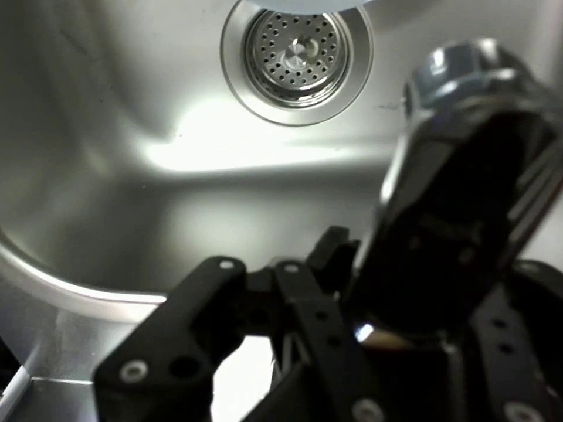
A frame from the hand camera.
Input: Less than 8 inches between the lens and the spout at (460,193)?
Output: Yes.
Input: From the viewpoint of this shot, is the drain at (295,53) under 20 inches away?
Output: Yes.
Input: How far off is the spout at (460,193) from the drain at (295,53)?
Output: 12 inches.
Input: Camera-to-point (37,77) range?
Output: 13 inches.
